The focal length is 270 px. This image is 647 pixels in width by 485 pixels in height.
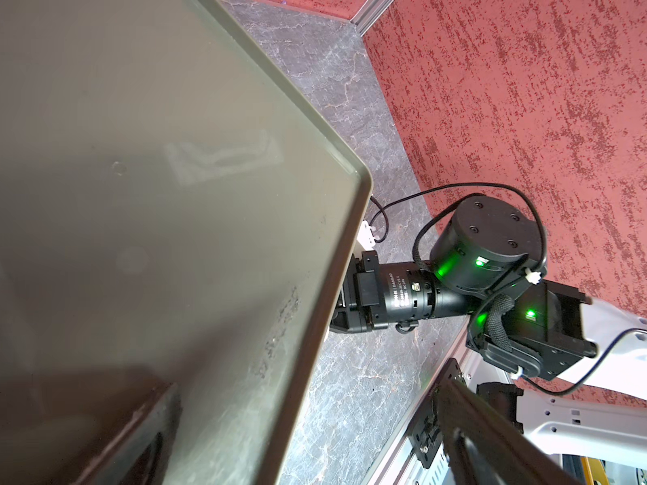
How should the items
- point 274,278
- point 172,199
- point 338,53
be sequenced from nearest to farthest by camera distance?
point 172,199, point 274,278, point 338,53

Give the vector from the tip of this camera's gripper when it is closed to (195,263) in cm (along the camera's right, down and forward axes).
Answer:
(-4.8, -4.1, 1.5)

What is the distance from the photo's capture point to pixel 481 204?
23.4cm

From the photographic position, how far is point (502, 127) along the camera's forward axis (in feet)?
1.936

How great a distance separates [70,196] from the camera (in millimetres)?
89

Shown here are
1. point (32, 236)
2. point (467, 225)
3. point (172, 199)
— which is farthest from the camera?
point (467, 225)

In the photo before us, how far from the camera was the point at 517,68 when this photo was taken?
21.45 inches

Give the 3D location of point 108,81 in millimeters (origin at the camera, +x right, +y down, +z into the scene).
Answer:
(-86, -60, 104)

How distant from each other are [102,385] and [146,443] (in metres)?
0.026

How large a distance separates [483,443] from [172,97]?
0.164m

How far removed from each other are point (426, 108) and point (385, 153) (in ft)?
0.550

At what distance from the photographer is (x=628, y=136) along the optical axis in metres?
0.486

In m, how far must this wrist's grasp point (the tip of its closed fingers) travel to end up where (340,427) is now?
0.350

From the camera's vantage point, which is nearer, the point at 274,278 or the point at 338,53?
the point at 274,278

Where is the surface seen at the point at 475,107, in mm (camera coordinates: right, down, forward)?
(326, -274, 608)

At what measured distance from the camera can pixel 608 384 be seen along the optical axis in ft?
0.757

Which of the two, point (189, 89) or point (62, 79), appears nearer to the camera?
point (62, 79)

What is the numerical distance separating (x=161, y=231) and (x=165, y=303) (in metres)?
0.026

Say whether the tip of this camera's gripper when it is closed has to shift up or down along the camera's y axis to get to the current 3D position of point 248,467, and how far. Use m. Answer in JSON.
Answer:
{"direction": "down", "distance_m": 0.033}

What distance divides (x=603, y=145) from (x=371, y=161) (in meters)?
0.396

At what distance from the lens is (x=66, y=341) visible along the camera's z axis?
0.081 m

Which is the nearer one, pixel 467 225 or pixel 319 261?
pixel 319 261

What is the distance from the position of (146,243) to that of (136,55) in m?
0.078

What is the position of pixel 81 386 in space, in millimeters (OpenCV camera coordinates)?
(-76, 42, 81)

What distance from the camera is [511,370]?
242mm

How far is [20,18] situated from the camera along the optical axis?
89 mm

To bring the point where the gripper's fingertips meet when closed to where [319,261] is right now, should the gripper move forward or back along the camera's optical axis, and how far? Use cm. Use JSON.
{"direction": "forward", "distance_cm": 5.7}
